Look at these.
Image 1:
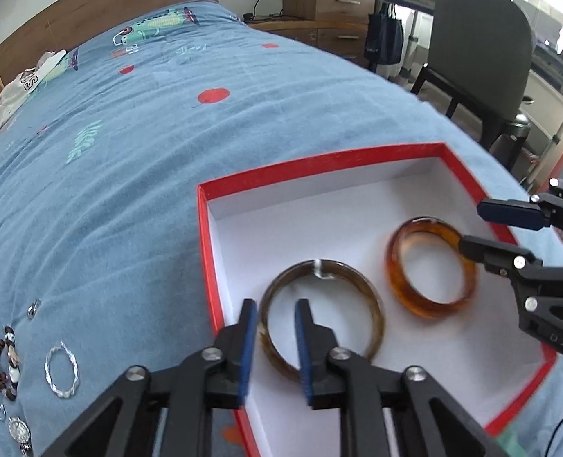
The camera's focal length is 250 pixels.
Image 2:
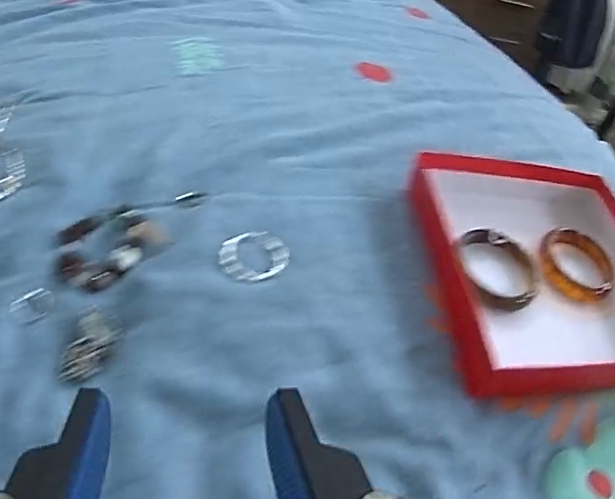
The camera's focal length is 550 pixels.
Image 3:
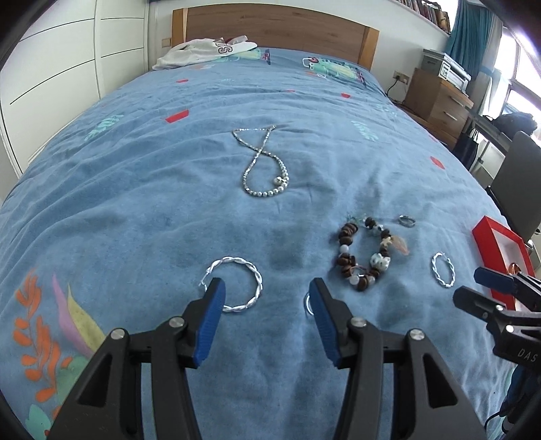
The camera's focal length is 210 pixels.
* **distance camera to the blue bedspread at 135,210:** 15.4 cm
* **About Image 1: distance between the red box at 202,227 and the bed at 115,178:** 14.7 cm
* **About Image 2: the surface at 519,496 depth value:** 28.4 cm
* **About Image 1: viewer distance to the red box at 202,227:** 13.4 cm
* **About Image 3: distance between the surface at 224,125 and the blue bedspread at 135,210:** 17.9 cm
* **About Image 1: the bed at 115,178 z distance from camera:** 20.5 cm
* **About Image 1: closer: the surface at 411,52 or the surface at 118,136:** The surface at 118,136
